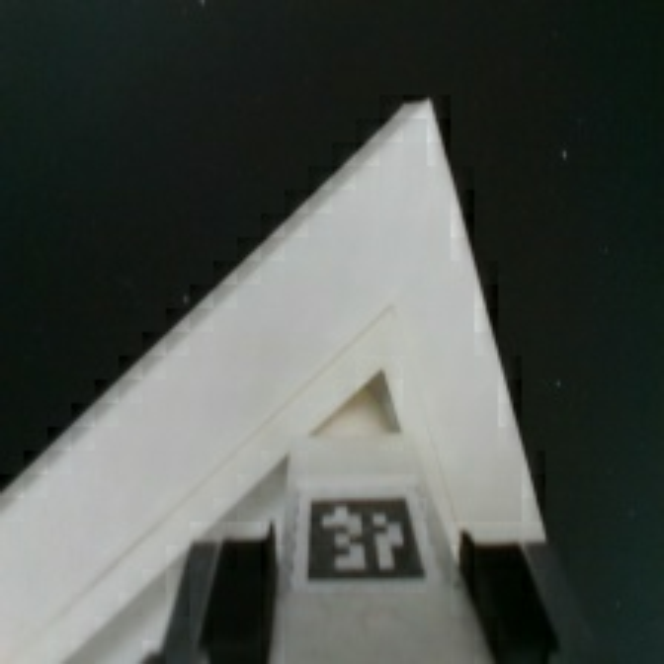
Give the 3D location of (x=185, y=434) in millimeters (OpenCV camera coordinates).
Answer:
(-38, 15, 118)

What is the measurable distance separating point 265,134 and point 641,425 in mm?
136

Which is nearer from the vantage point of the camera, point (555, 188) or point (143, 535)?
point (143, 535)

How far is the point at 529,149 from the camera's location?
0.144m

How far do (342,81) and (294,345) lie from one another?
49 mm

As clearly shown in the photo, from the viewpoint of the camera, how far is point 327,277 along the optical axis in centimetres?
11.6

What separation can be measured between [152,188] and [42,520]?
0.189 feet

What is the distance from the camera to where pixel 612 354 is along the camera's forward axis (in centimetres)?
15.5

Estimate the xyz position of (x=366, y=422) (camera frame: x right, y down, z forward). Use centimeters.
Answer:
(0.8, 1.6, 13.6)

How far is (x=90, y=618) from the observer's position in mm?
123

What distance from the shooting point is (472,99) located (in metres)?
0.141

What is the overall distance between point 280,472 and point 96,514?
4.6 cm

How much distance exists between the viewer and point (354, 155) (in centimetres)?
13.8

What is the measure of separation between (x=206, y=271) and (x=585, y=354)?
0.402ft

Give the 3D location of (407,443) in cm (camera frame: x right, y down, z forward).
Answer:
(1.8, 1.7, 12.0)

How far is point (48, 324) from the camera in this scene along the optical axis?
141 mm

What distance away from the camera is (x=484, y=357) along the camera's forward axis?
0.395 ft

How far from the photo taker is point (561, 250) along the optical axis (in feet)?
0.489

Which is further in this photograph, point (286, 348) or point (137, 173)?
point (137, 173)

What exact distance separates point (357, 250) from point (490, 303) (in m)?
0.056
